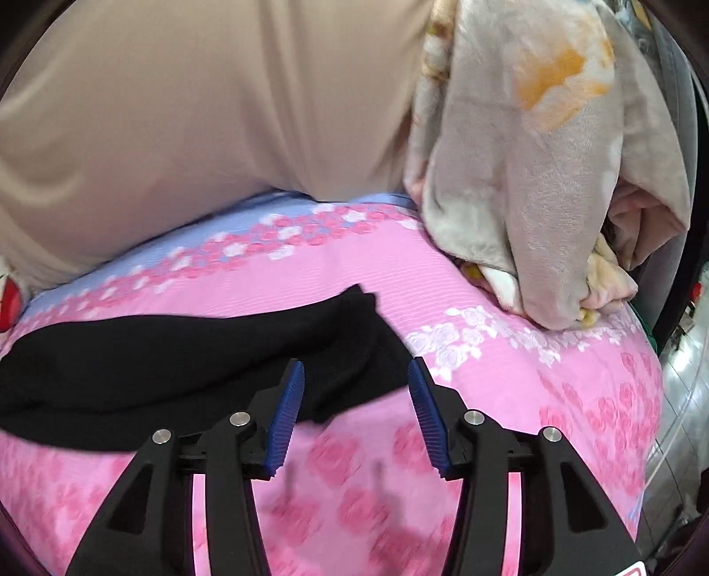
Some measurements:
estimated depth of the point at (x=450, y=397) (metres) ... 0.09
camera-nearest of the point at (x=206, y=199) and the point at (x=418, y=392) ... point at (x=418, y=392)
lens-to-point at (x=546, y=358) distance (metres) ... 0.23
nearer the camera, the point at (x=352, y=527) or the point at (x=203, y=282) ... point at (x=352, y=527)
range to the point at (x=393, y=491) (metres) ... 0.13
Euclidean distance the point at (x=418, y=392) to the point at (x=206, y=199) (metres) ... 0.48
